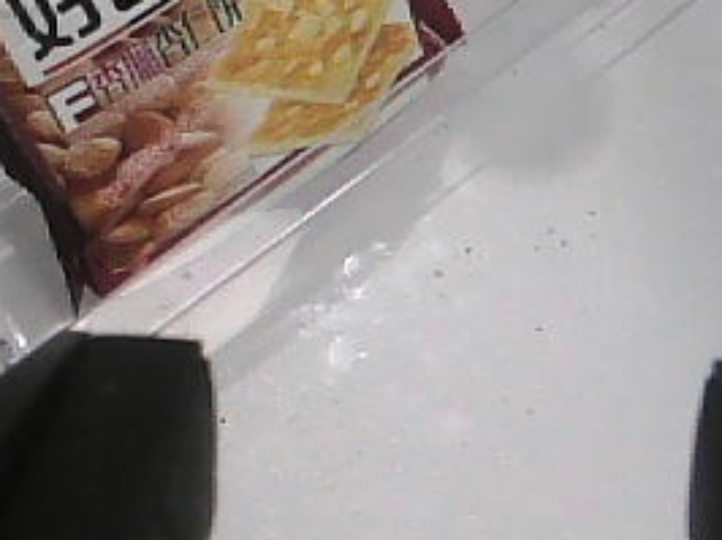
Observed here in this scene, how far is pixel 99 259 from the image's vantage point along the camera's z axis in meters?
0.39

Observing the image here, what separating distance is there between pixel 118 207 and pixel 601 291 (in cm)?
14.6

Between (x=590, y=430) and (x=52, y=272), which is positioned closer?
(x=590, y=430)

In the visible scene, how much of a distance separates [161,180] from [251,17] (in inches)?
2.09

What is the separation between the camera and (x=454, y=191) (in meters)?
0.43

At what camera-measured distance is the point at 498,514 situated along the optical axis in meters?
0.38

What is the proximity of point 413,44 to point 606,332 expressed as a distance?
4.33 inches

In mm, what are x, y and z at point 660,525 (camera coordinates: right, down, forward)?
(82, 69, 368)

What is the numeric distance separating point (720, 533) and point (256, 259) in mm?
323

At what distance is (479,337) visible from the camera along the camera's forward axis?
1.320 feet

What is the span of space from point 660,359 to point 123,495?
31.4cm

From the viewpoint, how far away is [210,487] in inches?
4.84

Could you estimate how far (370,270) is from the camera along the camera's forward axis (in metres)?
0.42

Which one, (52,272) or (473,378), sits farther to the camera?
(52,272)

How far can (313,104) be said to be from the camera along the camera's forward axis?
0.41 metres

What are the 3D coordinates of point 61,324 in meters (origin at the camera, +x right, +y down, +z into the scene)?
(-0.090, 0.016, 0.415)

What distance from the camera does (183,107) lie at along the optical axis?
376 millimetres

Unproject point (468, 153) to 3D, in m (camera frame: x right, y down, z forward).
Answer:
(0.035, -0.038, 0.436)

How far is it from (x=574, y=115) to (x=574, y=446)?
0.386 feet

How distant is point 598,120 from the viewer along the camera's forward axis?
439mm
